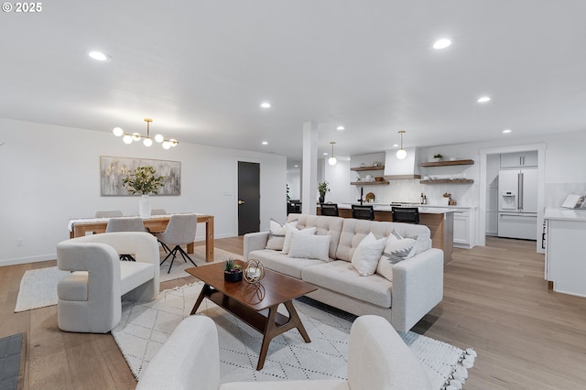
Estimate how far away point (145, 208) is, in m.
4.367
